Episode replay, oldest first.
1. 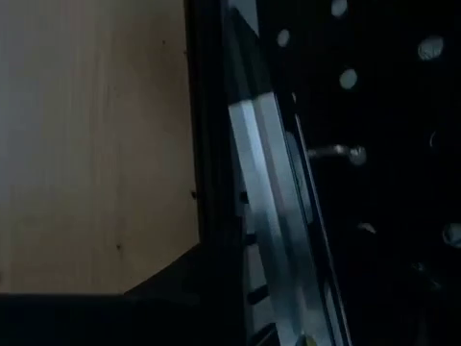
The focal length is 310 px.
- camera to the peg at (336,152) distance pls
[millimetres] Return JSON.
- {"value_mm": 132}
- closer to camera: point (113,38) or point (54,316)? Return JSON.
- {"value": "point (54,316)"}
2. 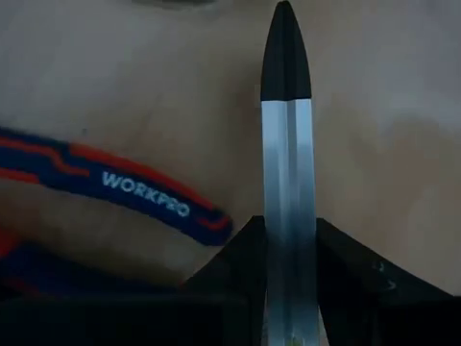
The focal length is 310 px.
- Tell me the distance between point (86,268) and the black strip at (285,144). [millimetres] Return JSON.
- {"value_mm": 86}
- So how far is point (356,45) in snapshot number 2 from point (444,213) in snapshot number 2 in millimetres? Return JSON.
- {"value_mm": 125}
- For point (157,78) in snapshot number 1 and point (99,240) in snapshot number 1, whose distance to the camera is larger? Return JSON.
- {"value": "point (157,78) in snapshot number 1"}
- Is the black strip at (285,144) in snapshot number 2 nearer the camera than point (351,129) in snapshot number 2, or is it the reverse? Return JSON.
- {"value": "black strip at (285,144) in snapshot number 2"}
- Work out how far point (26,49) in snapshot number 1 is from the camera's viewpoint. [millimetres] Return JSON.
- {"value_mm": 148}
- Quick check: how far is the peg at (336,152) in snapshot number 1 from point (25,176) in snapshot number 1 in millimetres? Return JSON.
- {"value_mm": 134}
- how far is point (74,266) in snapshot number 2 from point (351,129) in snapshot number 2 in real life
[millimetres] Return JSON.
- {"value_mm": 138}
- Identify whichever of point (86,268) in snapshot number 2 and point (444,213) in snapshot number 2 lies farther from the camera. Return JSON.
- {"value": "point (444,213) in snapshot number 2"}
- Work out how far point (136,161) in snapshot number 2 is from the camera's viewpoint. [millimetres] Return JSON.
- {"value_mm": 122}
